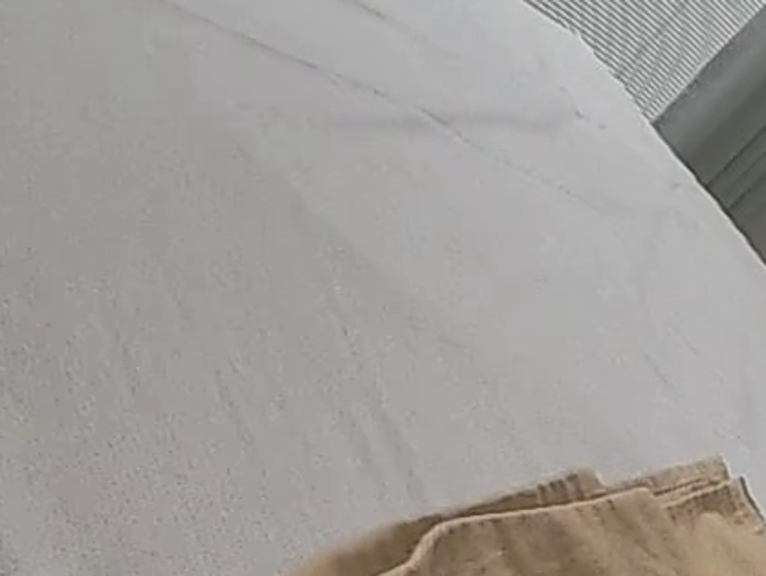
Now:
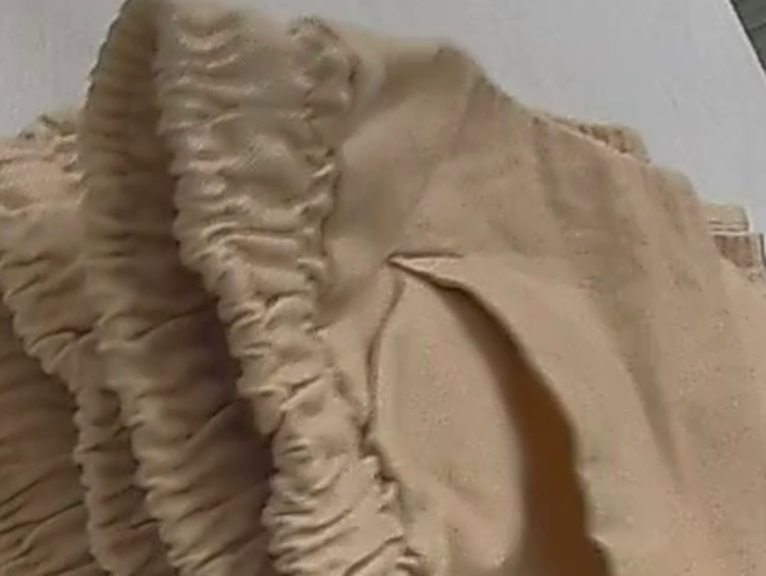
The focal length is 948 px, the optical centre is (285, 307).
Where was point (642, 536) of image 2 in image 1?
out of view
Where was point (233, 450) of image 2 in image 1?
out of view
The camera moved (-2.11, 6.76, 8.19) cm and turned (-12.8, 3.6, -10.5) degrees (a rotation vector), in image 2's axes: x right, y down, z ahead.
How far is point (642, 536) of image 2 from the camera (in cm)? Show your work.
Same point in image 1: out of view, so can't triangulate
Depth by eye ≈ 16.4 cm
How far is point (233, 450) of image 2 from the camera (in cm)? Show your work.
Same point in image 1: out of view, so can't triangulate
Depth by eye ≈ 10.6 cm
